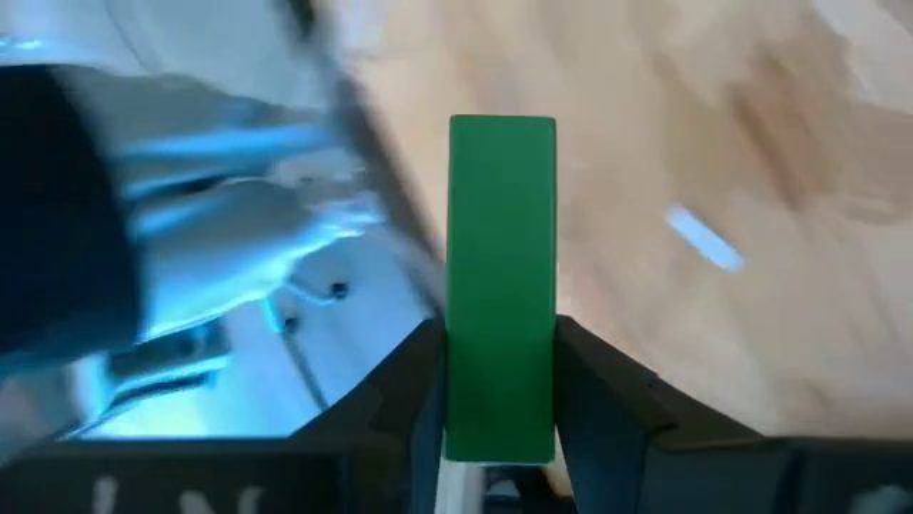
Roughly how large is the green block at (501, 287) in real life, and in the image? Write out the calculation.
Real size ≈ 7.1 cm
Edge pixels: (500, 461), (502, 117)
Size in pixels = √((502 - 500)² + (461 - 117)²) = 344 px
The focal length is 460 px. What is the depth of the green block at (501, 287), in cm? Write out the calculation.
Distance from the camera = focal length · real size / size in pixels = 460 · 7.1 / 344 = 9.5 cm
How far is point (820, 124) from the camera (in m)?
0.160
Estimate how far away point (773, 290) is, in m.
0.182
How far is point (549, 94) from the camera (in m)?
0.213
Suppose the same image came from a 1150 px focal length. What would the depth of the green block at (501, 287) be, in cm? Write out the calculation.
Distance from the camera = focal length · real size / size in pixels = 1150 · 7.1 / 344 = 23.7 cm
